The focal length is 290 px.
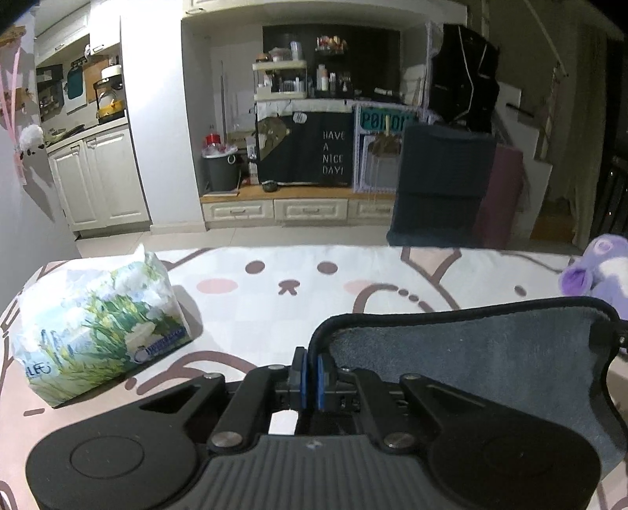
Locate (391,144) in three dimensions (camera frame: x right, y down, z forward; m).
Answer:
(0.483, -0.871, 1.615)

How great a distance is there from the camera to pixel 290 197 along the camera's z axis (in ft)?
6.03

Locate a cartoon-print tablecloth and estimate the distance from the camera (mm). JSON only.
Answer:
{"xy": [274, 283], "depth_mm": 334}

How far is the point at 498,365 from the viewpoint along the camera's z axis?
0.17 m

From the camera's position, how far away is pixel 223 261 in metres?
0.37

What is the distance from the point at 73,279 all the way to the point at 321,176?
1.79m

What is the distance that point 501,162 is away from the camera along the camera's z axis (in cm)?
139.3

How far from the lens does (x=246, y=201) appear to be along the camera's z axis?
1852mm

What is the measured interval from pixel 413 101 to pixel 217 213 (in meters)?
1.53

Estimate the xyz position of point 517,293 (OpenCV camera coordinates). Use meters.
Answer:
(0.269, 0.009, 0.318)

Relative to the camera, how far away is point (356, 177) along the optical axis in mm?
1790

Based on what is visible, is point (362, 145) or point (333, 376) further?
point (362, 145)

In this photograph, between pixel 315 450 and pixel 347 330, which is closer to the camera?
pixel 315 450

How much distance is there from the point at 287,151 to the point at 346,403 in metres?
1.88

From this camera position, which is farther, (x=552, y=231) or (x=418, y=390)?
(x=552, y=231)

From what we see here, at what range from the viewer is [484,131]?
1.46 metres

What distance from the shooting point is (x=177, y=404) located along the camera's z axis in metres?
0.08

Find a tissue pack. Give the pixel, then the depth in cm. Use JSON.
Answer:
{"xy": [98, 325], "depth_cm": 19.1}

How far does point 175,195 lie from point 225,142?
52.5 cm
